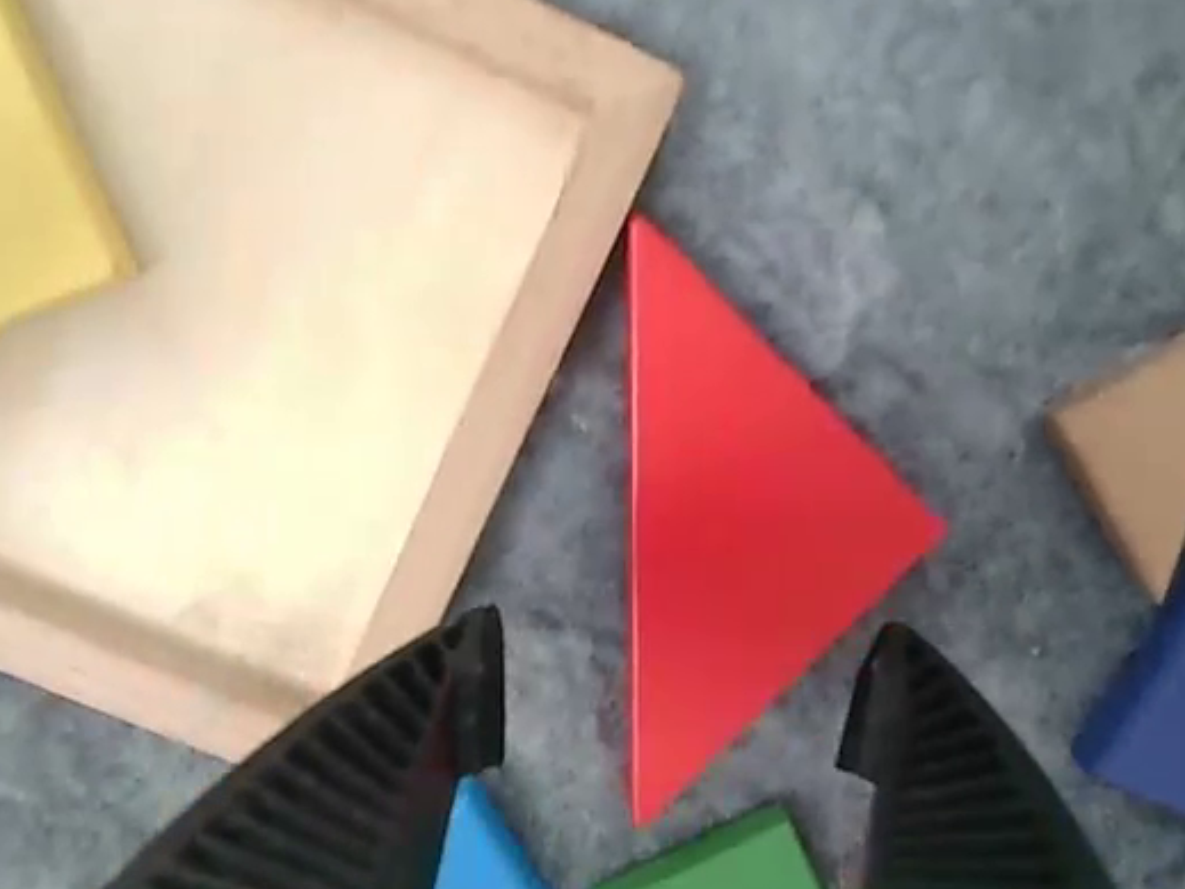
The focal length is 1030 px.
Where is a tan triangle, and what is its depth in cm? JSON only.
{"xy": [1165, 446], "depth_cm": 15.7}
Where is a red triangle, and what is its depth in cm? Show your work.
Position in the image: (743, 503)
Endpoints: (630, 519), (936, 518)
Size in the image = sqrt((936 - 630)^2 + (519 - 518)^2) = 306 px
Actual size: about 4.7 cm
Depth = focal length * actual size / size in the image = 1030 * 4.7 / 306 = 15.8 cm
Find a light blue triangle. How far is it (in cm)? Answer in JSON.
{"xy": [492, 874], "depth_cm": 16.6}
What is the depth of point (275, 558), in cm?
16.6
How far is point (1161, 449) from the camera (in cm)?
15.7
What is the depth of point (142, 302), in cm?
15.9
